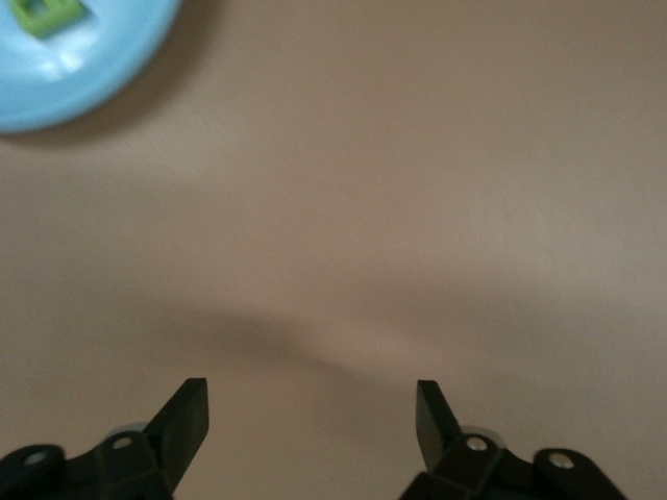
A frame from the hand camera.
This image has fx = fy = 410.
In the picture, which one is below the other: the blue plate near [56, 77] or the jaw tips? The jaw tips.
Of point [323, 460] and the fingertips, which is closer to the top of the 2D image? The fingertips.
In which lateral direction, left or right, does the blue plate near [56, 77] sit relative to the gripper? Left.
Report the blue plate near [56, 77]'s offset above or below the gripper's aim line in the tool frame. Up by 0.149 m.
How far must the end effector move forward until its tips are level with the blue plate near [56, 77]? 0.055 m.
